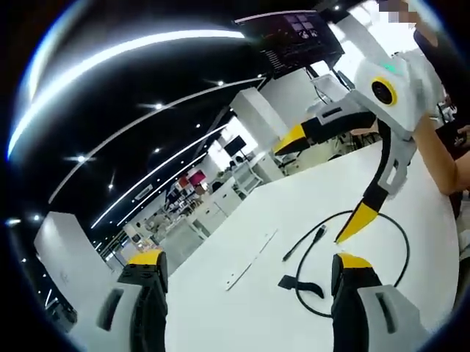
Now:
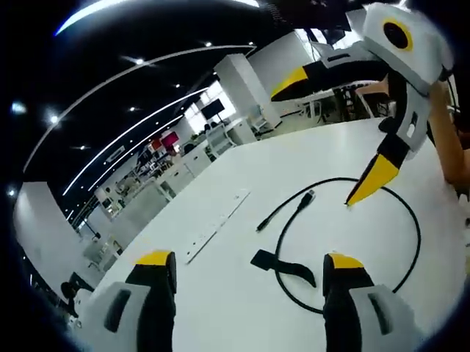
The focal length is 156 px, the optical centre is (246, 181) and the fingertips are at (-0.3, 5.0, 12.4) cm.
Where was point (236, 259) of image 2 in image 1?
[267, 283]
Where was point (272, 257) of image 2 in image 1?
[294, 280]
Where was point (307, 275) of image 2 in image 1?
[317, 290]
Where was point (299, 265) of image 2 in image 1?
[313, 284]
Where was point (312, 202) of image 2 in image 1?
[324, 234]
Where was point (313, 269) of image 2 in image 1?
[322, 287]
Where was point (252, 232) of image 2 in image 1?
[278, 262]
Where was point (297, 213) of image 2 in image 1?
[313, 245]
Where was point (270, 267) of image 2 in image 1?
[292, 287]
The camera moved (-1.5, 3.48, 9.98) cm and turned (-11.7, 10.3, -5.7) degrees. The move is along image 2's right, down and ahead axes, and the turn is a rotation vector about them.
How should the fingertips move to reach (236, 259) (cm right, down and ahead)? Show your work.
Match in image 1: (267, 283)
Lens distortion: too large to triangulate
Estimated depth ≈ 29.0 cm
Right of the camera ≈ -2.0 cm
Down from the camera ≈ 16.0 cm
Offset = (right, down, depth) - fingertips = (-2.0, 16.0, 29.0) - (-0.3, 5.0, 12.4) = (-1.7, 11.0, 16.6) cm
If I closed now, would that point be between the fingertips? no
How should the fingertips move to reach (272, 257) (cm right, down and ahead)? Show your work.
Match in image 1: (294, 280)
Lens distortion: too large to triangulate
Estimated depth ≈ 25.3 cm
Right of the camera ≈ 4.7 cm
Down from the camera ≈ 13.8 cm
Offset = (right, down, depth) - fingertips = (4.7, 13.8, 25.3) - (-0.3, 5.0, 12.4) = (5.0, 8.8, 12.9) cm
If I closed now, would that point be between the fingertips? no
